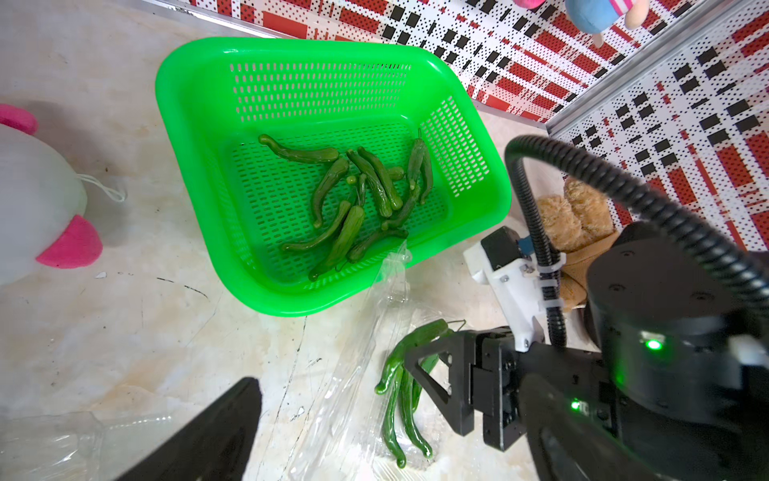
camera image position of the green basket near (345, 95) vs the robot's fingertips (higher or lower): higher
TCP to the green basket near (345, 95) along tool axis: 0.367 meters
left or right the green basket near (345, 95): left
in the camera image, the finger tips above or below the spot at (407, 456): above
